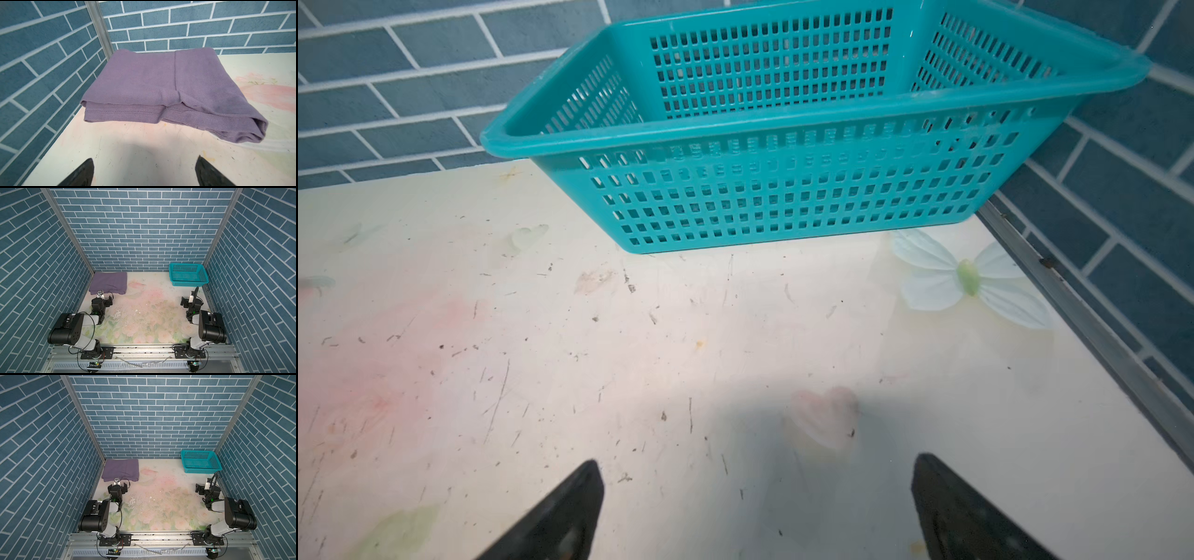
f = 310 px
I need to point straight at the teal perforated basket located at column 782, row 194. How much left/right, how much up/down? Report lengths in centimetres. Slide 2.0cm right and 4.7cm up.
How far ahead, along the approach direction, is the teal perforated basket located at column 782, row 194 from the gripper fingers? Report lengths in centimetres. Still 14.9cm.
